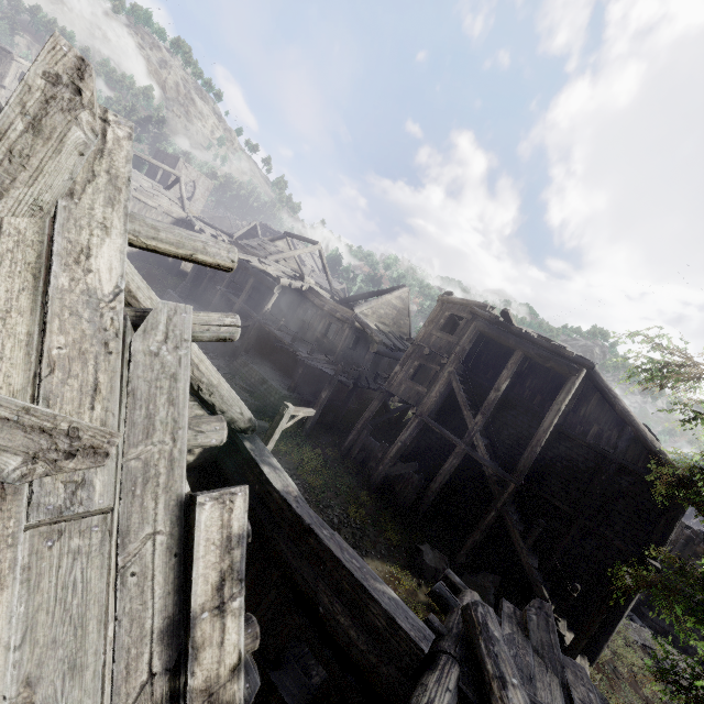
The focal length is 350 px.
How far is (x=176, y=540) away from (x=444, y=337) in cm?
1583

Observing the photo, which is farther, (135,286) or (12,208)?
(135,286)

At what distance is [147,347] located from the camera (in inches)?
89.6

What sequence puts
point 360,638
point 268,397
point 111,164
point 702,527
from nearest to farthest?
1. point 111,164
2. point 360,638
3. point 268,397
4. point 702,527

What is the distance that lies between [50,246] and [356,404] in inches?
895

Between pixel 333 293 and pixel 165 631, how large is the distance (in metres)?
29.8

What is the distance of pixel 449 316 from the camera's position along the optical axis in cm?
1717

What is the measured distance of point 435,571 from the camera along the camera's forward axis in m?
13.3

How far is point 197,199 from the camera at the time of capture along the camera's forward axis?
51.5 metres

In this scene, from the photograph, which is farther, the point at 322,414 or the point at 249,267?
the point at 249,267

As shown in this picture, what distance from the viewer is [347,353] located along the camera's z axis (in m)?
21.9

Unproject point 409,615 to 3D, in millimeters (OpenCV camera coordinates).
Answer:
(711, 3242, 4332)

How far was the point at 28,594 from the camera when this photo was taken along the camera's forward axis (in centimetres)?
175

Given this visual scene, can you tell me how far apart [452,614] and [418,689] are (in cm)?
188

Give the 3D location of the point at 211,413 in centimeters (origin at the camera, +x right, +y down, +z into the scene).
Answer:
(-214, 93, 538)

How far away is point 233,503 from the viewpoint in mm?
2447

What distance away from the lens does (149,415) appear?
7.32ft

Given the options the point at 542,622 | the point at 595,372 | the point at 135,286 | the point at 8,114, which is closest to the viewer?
the point at 8,114

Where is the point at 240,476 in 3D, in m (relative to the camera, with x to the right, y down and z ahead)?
(-1.81, 2.02, 5.71)

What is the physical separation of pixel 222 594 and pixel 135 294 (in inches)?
109

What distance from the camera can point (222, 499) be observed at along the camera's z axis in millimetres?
2395

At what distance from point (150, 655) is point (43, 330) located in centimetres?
197

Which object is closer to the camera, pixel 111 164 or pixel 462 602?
pixel 111 164
